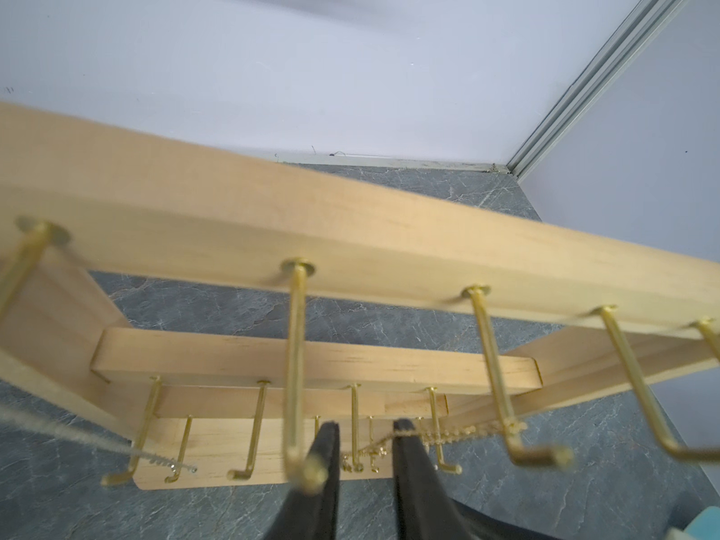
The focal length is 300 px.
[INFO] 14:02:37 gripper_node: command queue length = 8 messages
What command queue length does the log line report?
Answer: 8 messages
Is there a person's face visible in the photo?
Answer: No, there is no person's face visible in the photo.
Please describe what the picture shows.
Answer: The picture shows a downward view of a light wooden rack fitted with gold-coloured hooks, some holding chains, above a grey marble-patterned floor beside pale walls, with dark gripper fingers at the bottom edge.
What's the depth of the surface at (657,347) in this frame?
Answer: Approx. 11.7cm
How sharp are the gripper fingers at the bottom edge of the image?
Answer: Blurry and out of focus.
